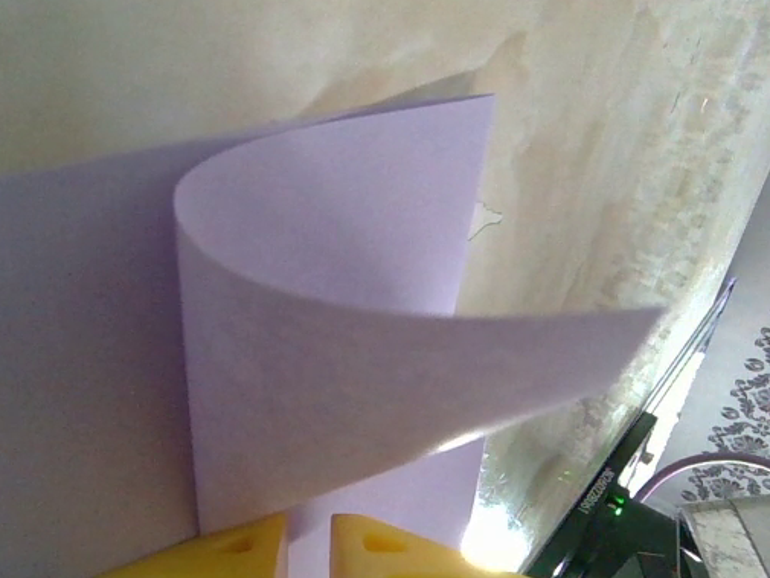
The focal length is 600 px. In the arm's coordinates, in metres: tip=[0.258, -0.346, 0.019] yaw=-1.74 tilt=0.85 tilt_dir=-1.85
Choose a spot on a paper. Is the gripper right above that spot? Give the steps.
Paper: at (9, 418)
Where the gripper would land: (307, 542)
Offset right in the picture ≈ -0.035 m
Offset up in the picture ≈ 0.043 m
Picture right, in the arm's axes = (cos(yaw), sin(yaw)) = (cos(-1.74), sin(-1.74)) = (-0.168, -0.986)
Picture up, in the arm's axes = (-sin(yaw), cos(yaw)) = (0.986, -0.168)
Move = offset right × picture right + offset up × picture up = -0.035 × (-0.168, -0.986) + 0.043 × (0.986, -0.168) = (0.048, 0.027) m
Target = tip + move = (0.258, -0.346) + (0.048, 0.027) = (0.306, -0.319) m
Distance to move = √(0.048² + 0.027²) = 0.055 m
Lined up (within 0.02 m)? 0.055 ≥ 0.02, so no
